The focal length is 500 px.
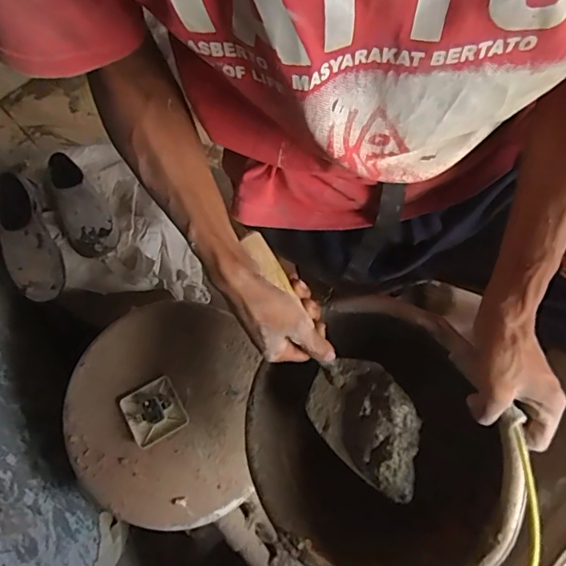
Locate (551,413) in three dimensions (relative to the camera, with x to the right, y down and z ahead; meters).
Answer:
(0.215, 0.104, 0.414)

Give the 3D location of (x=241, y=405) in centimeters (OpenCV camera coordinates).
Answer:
(-6.6, 18.8, 78.3)

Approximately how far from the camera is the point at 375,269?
60.5cm

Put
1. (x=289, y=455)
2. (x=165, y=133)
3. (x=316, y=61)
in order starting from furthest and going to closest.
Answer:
(x=289, y=455), (x=165, y=133), (x=316, y=61)

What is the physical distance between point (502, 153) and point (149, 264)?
69.2cm

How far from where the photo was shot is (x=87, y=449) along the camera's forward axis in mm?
743

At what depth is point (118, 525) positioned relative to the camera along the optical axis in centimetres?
97.6

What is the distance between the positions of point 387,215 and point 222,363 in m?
0.42

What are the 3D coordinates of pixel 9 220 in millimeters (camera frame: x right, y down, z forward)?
(-549, -127, 984)

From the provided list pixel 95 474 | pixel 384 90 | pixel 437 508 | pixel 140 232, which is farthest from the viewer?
pixel 140 232

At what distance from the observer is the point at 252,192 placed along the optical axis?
48.7cm

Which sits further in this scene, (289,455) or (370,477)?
(289,455)

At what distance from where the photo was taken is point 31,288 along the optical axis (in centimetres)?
94.9

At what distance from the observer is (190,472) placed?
2.462ft

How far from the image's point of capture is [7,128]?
136.3 centimetres

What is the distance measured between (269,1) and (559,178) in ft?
0.93

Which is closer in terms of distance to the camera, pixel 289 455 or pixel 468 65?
pixel 468 65

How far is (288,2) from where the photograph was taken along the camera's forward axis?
0.23 meters

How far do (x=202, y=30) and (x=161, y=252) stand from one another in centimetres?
81.9

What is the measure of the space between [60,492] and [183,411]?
0.29 meters

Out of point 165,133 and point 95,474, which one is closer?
point 165,133

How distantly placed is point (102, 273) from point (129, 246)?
8.0cm

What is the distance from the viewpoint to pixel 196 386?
30.85 inches
